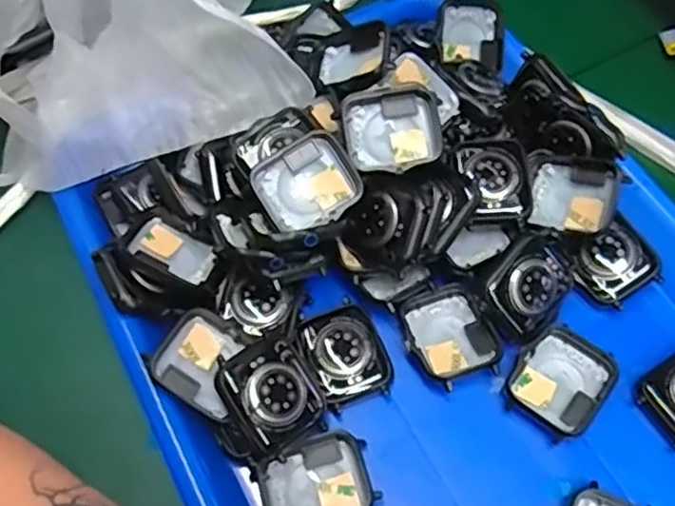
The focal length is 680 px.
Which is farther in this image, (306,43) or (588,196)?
(306,43)

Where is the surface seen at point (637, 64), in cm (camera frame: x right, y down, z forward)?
(17.5, -11.0, 40.0)

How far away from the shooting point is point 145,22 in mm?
354

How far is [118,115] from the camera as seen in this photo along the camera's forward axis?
0.30m

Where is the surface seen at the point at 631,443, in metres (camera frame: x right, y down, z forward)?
(0.125, 0.081, 0.290)

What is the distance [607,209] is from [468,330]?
0.270 ft

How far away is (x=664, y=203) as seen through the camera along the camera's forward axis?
0.31 metres

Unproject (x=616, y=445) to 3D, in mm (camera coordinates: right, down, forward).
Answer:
(118, 81, 290)

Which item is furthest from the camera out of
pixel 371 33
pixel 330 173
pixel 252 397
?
pixel 371 33

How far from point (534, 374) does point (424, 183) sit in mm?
97

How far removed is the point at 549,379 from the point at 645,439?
4.5cm

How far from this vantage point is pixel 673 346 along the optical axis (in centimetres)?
30.7

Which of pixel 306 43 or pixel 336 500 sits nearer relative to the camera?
pixel 336 500

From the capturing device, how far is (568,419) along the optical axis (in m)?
0.29

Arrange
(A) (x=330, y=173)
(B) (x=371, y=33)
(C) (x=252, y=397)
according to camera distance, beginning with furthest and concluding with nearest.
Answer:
(B) (x=371, y=33)
(A) (x=330, y=173)
(C) (x=252, y=397)

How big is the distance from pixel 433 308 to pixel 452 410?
47mm

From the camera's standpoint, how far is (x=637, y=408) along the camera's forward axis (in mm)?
295

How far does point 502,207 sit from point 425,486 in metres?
0.13

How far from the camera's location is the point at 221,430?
0.28 metres

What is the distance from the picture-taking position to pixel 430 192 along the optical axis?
301 millimetres

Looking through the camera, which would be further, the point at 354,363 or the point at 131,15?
the point at 131,15

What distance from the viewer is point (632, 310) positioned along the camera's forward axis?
314 mm

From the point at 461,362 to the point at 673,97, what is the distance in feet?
0.71
